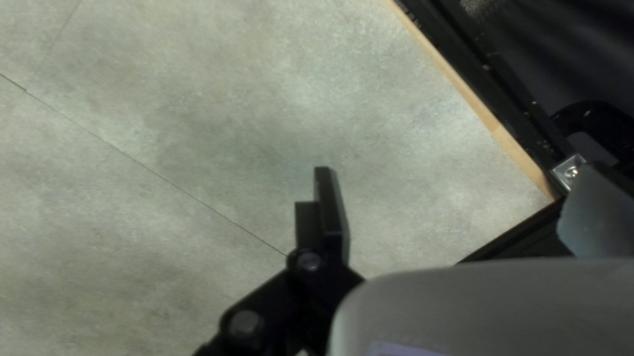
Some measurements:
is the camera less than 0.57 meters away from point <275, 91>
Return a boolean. True
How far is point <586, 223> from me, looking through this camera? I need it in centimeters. 14.5 centimeters.
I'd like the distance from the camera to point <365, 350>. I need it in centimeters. 7.0 centimeters.
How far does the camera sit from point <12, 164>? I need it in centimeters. 25.1 centimeters.
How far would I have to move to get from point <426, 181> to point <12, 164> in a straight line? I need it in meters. 0.262 meters.
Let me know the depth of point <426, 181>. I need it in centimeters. 27.5 centimeters.
